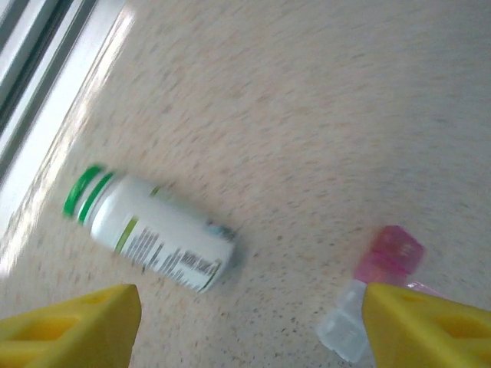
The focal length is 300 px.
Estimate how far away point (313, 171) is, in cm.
25.8
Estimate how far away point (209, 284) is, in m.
0.196
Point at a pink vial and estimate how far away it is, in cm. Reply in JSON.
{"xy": [384, 261], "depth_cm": 24.9}
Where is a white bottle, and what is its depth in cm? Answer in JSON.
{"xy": [149, 241], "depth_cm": 18.4}
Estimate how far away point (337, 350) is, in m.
0.238
